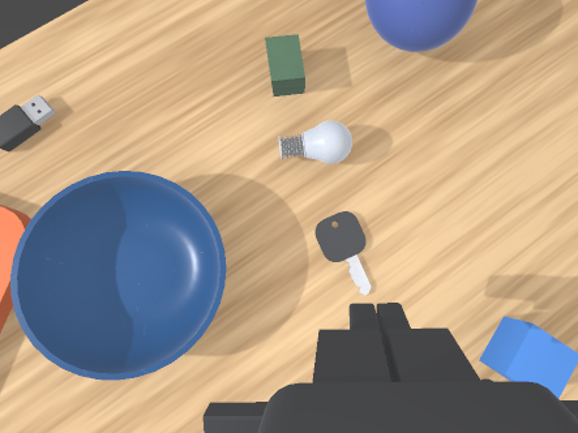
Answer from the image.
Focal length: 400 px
How far away from the viewer does the spot at pixel x=546, y=85 sit? Roughly is fine.
24 cm
Tell me how far into the scene the spot at pixel x=71, y=204 sits, measured from the camera. Roughly is fine.
21 cm
what's the real distance the key at pixel x=345, y=244 to the bowl at pixel x=118, y=275
Roughly is fine.
13 cm
